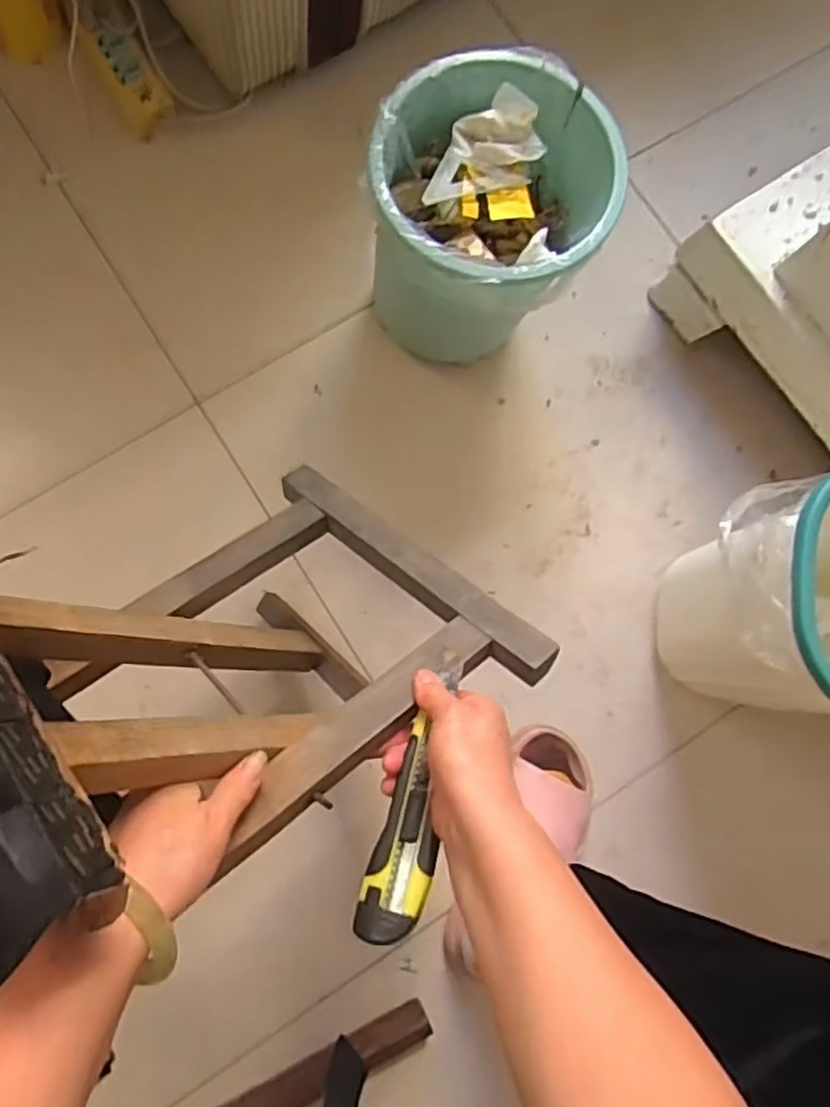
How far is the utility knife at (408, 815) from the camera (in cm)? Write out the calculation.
Edge pixels: (428, 718), (359, 939)
True size parallel to the image plane ≈ 14.7 cm
Size in pixels = √((428 - 359)² + (939 - 718)²) = 232 px
Focal length ≈ 690 px
Depth = focal length · true size / size in pixels = 690 · 14.7 / 232 = 43.7 cm
